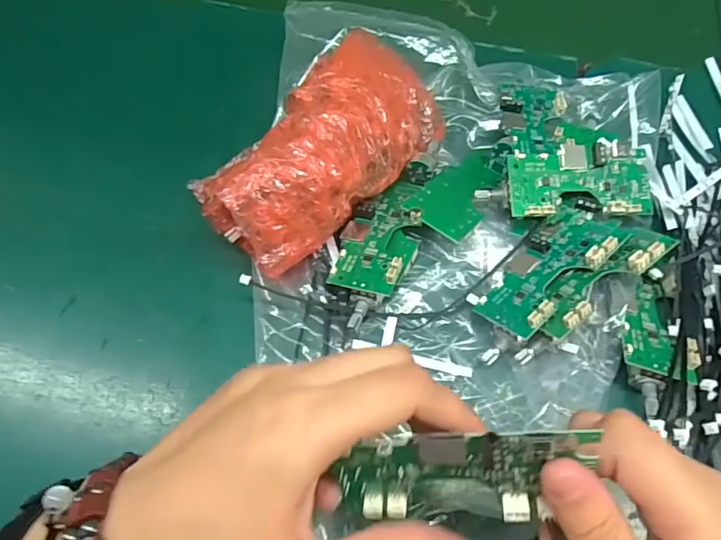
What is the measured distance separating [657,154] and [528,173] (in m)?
0.106

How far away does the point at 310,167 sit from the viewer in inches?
10.76

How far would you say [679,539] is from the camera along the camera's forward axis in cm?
14.8

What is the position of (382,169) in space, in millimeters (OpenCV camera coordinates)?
(13, -59, 302)

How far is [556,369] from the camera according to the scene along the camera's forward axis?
0.879 feet

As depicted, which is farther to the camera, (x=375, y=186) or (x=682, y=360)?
(x=375, y=186)

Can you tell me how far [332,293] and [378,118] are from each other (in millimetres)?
104

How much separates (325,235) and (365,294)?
0.045 m

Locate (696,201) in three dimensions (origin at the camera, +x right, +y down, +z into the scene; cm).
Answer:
(20.6, -4.2, 31.4)

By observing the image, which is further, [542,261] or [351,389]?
[542,261]

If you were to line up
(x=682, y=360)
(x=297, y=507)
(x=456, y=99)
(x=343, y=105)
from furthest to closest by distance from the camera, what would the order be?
1. (x=456, y=99)
2. (x=343, y=105)
3. (x=682, y=360)
4. (x=297, y=507)

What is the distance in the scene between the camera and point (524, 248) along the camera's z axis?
0.957ft

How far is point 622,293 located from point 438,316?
0.318 ft

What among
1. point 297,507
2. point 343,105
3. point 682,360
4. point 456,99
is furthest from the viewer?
point 456,99

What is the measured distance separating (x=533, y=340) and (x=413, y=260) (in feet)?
0.261

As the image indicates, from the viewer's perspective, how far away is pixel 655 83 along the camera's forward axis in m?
0.330

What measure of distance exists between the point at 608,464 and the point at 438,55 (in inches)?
10.40

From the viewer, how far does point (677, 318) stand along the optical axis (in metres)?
0.268

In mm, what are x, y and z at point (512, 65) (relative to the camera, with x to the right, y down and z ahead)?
(104, -139, 350)

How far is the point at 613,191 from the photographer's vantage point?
29.8 cm

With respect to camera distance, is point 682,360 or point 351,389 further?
point 682,360

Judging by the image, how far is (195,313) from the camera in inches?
11.45

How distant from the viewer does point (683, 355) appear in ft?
0.833
